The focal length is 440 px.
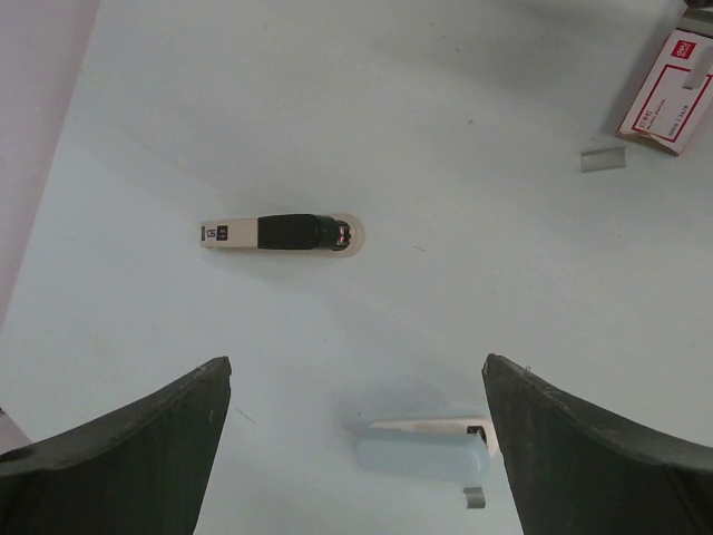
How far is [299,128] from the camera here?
37.9 cm

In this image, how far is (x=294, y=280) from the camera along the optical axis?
1.266ft

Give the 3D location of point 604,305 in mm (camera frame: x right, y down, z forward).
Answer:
(168, 24, 297)

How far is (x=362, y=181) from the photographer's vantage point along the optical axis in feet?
1.180

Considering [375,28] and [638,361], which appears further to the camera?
[375,28]

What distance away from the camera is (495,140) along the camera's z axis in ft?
1.050

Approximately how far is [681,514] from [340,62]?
0.373 meters

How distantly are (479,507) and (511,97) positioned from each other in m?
0.310

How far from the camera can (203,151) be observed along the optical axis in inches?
16.52

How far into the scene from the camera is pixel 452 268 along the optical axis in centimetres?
33.5

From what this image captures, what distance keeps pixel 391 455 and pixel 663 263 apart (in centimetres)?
22.5

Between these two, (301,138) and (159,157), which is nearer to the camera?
(301,138)

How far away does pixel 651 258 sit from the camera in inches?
11.25

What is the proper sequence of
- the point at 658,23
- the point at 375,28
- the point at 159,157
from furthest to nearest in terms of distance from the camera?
the point at 159,157
the point at 375,28
the point at 658,23

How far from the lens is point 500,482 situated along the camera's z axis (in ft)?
1.073

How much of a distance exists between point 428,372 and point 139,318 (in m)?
0.310

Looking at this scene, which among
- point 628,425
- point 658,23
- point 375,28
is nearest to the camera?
point 628,425

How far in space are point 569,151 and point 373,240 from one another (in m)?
0.158

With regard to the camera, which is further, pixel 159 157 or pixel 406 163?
pixel 159 157

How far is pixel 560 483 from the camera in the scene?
89 millimetres

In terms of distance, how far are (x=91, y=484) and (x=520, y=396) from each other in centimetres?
9.3

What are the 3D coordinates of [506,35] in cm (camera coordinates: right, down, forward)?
(10.6, -17.2, 31.4)

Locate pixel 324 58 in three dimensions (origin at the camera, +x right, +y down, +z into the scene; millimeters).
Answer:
(-30, -180, 368)
